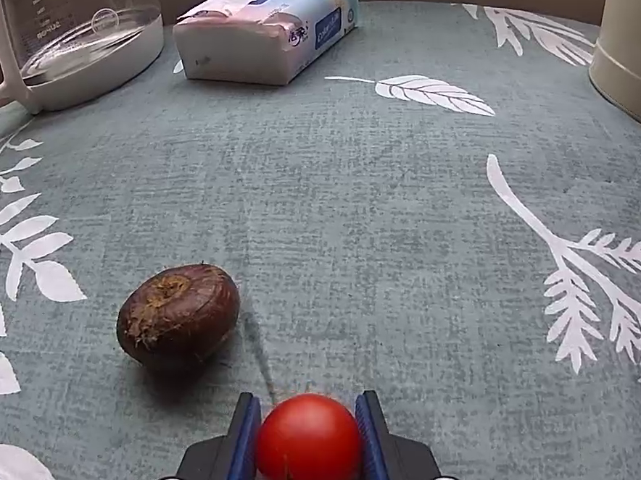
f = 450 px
Which side edge of the image is the small red tomato @ x=309, y=439 not nearer to than the dark brown fruit @ x=176, y=318, right or left?
Answer: Left.
If you stood facing the lens, would the dark brown fruit @ x=176, y=318 be on your right compared to the small red tomato @ x=309, y=439?
Answer: Yes.
